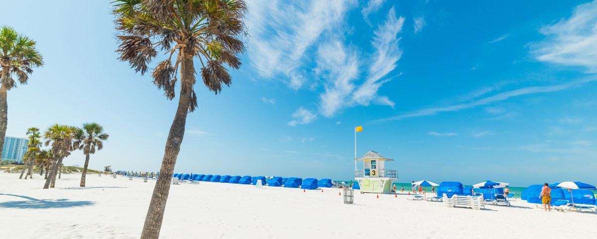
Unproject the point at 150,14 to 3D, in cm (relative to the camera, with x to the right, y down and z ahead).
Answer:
(-343, -245, 612)

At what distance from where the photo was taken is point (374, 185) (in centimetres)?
3041

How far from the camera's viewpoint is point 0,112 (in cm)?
1402

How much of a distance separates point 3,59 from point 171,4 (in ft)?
52.5

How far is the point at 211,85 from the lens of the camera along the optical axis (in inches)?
340

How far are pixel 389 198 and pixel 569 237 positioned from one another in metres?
15.1

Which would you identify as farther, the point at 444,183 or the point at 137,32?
the point at 444,183

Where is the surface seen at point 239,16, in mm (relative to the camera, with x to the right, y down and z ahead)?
(-1661, -2884, 7344)

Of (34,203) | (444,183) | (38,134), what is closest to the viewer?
(34,203)

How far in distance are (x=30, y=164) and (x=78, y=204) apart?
43210 mm

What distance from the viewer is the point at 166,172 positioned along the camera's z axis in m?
5.95

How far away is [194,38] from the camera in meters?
6.75

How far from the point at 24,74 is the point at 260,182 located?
88.2 feet

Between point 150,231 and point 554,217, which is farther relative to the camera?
point 554,217

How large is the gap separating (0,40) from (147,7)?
50.1ft

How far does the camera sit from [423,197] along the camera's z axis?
26.6 metres

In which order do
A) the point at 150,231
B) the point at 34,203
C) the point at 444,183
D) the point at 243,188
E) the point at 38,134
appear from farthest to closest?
the point at 38,134 → the point at 243,188 → the point at 444,183 → the point at 34,203 → the point at 150,231

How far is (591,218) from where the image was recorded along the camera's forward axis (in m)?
13.8

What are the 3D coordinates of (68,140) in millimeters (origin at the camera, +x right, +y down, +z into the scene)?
(-22365, 2011, 25609)

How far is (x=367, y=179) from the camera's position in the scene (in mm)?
30844

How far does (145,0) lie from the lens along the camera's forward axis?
5984 millimetres

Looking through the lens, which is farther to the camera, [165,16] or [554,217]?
[554,217]

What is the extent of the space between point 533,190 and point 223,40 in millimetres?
29520
